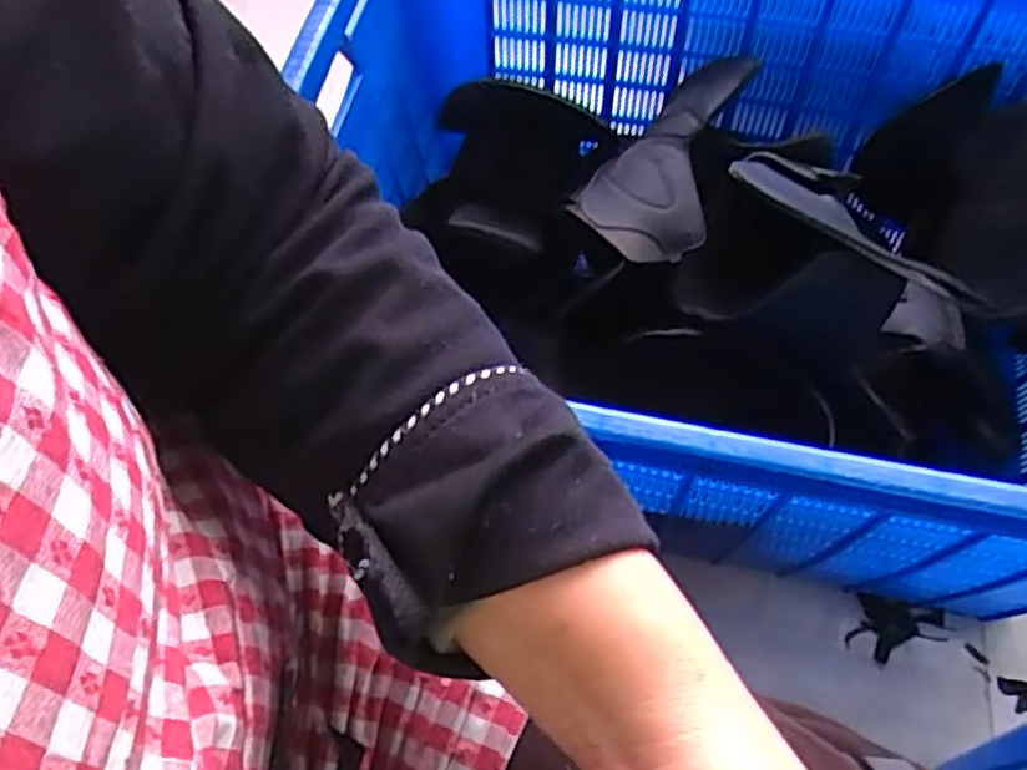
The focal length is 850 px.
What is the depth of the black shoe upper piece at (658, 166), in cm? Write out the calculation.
Edges: (759, 62), (595, 232)
Real span ~ 20.5 cm
Apparent span = sqrt((759 - 595)**2 + (232 - 62)**2) = 236 px
Depth = focal length * real span / apparent span = 850 * 20.5 / 236 = 73.8 cm
